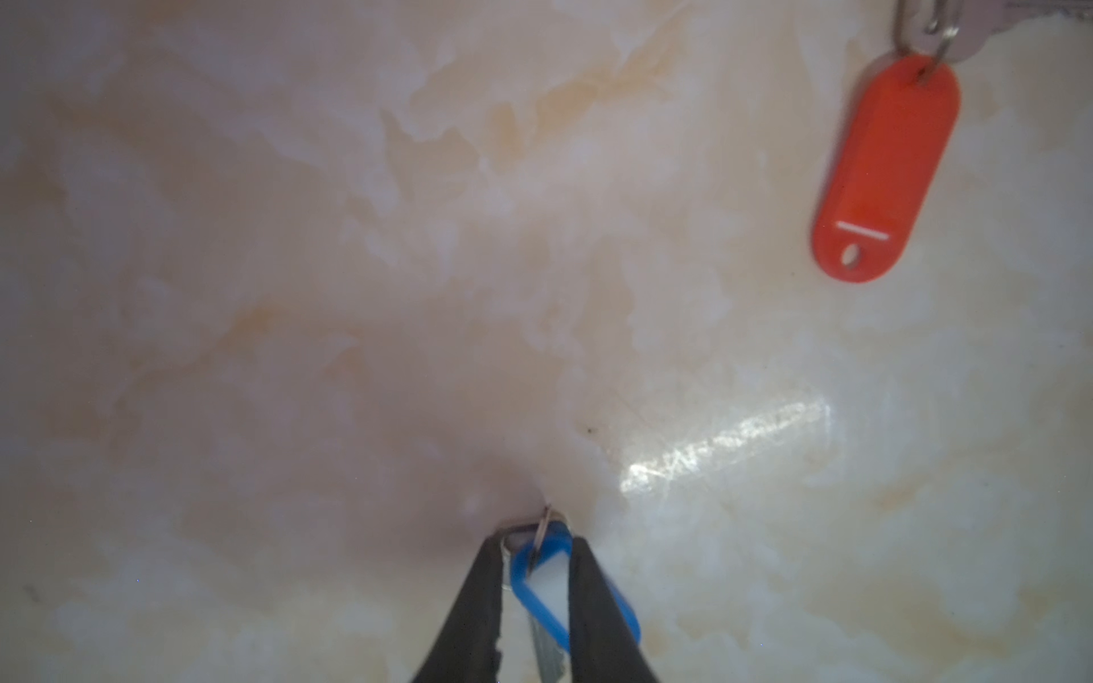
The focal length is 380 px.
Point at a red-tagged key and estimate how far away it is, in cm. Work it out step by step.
Location: (905, 117)
Opposite edges: (841, 151), (929, 185)
Apparent span = √((929 - 841)² + (185 - 151)²) = 94 px
Actual span ≈ 2.2 cm
Distance = focal length × actual span / apparent span = 380 × 2.2 / 94 = 8.9 cm
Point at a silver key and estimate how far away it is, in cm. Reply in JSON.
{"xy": [981, 27], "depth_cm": 8.9}
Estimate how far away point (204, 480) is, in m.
0.11
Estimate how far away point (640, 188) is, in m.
0.10
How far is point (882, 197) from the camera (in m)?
0.09
